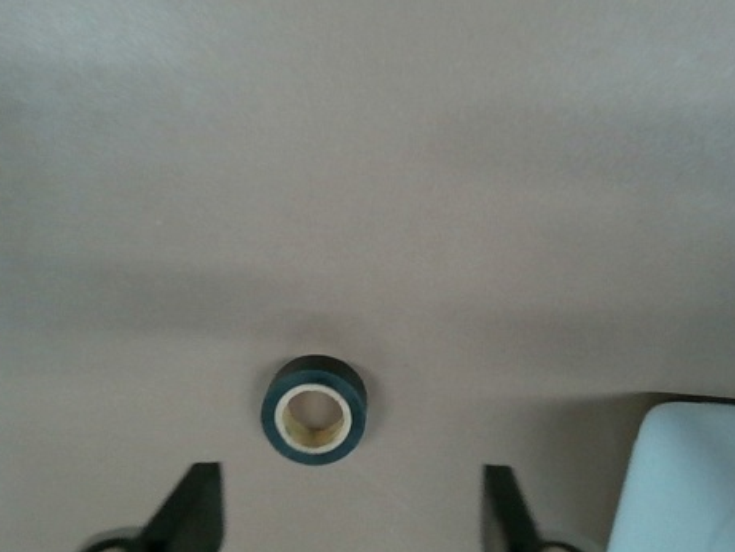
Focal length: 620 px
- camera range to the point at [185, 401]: 32.2cm
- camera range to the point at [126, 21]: 27.0cm
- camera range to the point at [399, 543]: 34.2cm
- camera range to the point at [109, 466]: 33.6cm
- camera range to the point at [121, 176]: 29.0cm
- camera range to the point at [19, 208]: 29.7cm
